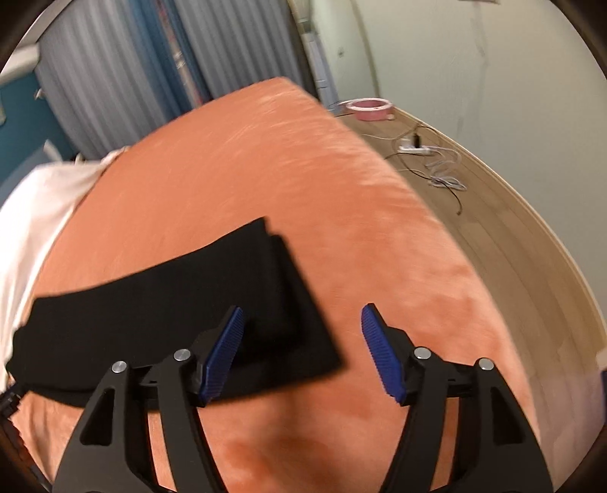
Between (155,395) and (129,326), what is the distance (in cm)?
18.4

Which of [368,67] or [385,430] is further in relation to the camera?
[368,67]

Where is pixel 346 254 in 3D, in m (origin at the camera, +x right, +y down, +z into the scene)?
(0.041, 0.007, 0.201)

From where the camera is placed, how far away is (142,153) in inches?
36.23

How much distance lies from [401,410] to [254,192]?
0.965ft

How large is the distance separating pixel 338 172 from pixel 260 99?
682 millimetres

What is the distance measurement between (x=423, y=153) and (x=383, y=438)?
129.7 centimetres

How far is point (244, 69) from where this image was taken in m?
1.31

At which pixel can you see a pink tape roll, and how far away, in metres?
[370, 104], 1.530 metres

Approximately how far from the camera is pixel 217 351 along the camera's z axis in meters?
0.08

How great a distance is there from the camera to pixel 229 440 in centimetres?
11.8

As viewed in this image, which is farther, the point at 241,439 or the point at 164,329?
the point at 164,329

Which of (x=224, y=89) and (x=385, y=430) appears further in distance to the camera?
(x=224, y=89)

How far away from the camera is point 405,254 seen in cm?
18.3

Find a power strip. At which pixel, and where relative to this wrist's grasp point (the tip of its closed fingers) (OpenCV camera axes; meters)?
(413, 148), offset (0.618, -0.573, 0.956)

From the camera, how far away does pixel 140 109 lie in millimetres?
1342

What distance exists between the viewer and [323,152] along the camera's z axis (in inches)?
13.06

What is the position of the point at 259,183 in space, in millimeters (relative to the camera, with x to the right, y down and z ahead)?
(-57, -89, 319)

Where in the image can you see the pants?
(182, 303)

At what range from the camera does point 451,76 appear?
685 millimetres
